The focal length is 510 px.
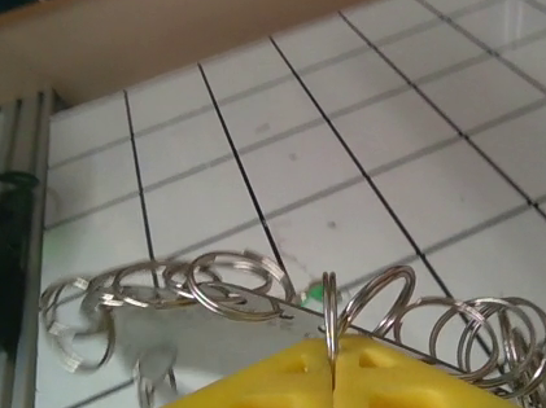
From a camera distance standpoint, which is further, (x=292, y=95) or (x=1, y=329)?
(x=292, y=95)

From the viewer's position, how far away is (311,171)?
479 millimetres

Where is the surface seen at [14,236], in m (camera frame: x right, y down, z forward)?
(-0.243, 0.030, 0.510)

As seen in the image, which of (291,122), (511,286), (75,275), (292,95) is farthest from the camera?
(292,95)

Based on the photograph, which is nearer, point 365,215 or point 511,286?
point 511,286

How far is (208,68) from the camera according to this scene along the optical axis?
66.0 cm

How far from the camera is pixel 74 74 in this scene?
718 mm

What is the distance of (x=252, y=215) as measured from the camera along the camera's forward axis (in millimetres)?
458

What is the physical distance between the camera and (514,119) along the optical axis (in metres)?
0.456

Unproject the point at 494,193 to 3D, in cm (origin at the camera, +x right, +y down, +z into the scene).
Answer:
(18.2, -0.8, 40.5)

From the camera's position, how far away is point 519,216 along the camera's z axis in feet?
1.256

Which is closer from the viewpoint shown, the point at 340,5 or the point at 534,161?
the point at 534,161

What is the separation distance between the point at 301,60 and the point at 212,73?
115mm

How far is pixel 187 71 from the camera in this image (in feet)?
2.185

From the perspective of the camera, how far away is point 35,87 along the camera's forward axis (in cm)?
71.9

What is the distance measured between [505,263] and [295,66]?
14.11 inches

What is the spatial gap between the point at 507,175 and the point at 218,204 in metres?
0.257

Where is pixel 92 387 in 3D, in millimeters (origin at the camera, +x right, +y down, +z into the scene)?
(-127, 130, 382)

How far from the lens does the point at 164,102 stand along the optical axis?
2.061 ft

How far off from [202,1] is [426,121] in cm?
37.5

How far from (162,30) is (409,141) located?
40.5 centimetres

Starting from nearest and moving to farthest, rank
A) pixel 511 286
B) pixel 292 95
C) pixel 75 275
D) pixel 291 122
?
1. pixel 511 286
2. pixel 75 275
3. pixel 291 122
4. pixel 292 95

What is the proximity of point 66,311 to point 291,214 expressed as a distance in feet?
0.670
